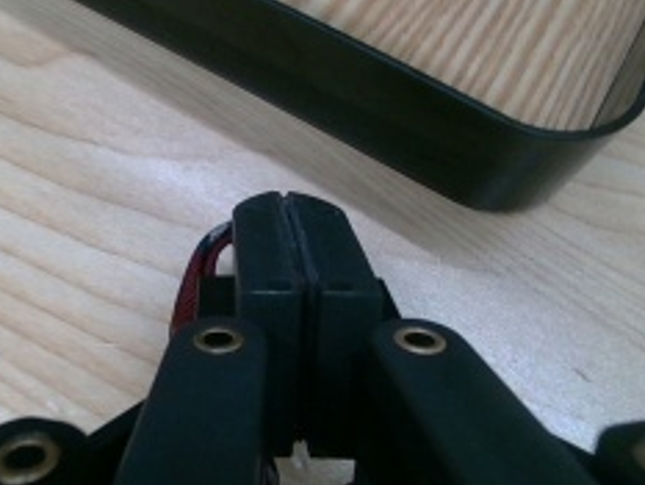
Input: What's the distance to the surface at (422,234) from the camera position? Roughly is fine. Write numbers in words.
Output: thirteen centimetres
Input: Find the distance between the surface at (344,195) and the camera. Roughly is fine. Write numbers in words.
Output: thirteen centimetres
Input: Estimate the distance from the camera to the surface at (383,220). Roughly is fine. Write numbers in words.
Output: thirteen centimetres
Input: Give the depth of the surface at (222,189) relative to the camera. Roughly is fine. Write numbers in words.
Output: thirteen centimetres
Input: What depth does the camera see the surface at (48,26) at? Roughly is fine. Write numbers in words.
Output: fifteen centimetres
